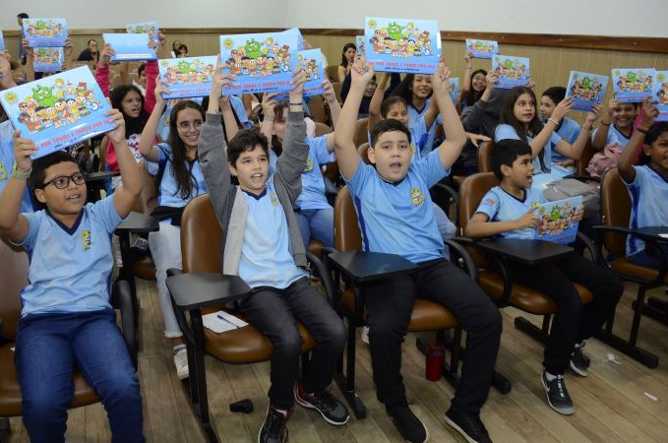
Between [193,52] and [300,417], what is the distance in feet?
37.2

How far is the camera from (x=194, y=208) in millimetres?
2422

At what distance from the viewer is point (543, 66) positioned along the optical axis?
19.3 feet

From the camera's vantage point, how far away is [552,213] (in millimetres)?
2632

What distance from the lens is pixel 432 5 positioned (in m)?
7.36

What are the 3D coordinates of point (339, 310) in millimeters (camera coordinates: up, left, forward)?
(-407, -26, 2509)

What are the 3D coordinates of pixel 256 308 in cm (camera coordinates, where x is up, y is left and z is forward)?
(-35, 32, 222)

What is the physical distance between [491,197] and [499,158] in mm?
242

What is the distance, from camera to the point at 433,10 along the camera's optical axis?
7.36 meters

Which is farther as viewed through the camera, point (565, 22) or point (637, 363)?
point (565, 22)

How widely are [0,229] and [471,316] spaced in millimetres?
1927

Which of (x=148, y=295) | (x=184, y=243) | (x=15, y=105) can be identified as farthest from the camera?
(x=148, y=295)

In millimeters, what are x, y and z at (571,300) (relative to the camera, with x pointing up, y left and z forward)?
(-365, -1093, 2574)

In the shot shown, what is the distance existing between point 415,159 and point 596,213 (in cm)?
168

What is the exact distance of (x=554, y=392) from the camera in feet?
8.69

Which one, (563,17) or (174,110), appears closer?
(174,110)

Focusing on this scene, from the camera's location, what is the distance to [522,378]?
288 cm

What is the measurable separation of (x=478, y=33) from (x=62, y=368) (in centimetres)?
612

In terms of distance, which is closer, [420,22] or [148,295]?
[420,22]

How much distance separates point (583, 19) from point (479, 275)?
3746 mm

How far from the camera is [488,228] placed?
2.69 m

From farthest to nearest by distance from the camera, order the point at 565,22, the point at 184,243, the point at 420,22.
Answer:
1. the point at 565,22
2. the point at 420,22
3. the point at 184,243

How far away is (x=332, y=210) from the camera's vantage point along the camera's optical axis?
3.37 m
